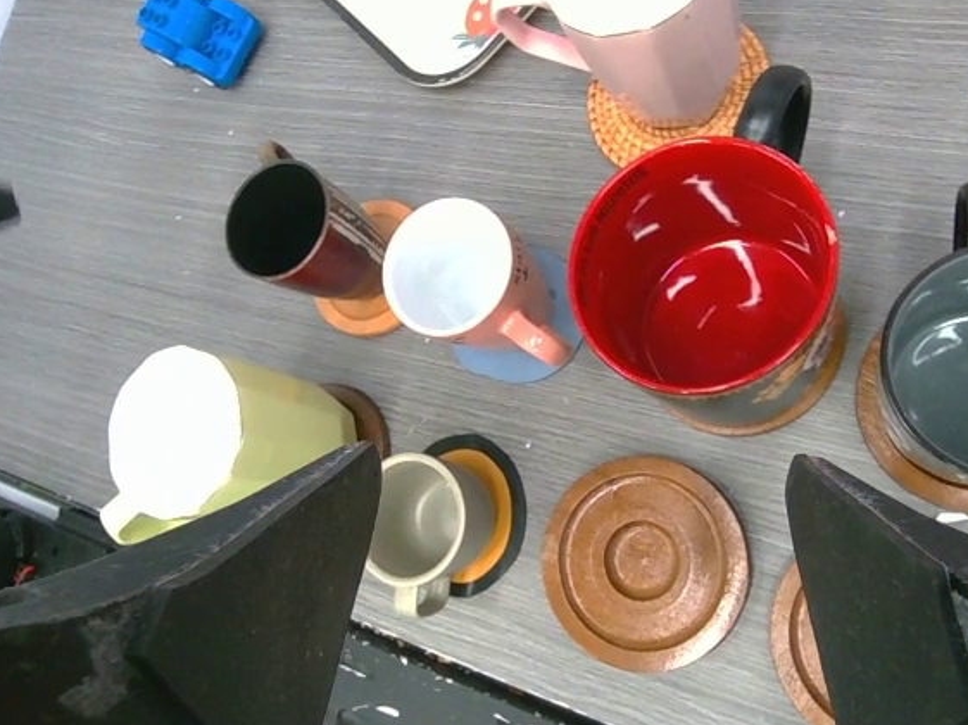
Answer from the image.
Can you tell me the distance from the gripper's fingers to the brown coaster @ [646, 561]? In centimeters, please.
25.2 cm

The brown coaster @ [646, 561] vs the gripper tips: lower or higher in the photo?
lower

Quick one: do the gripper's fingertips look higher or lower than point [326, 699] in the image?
higher

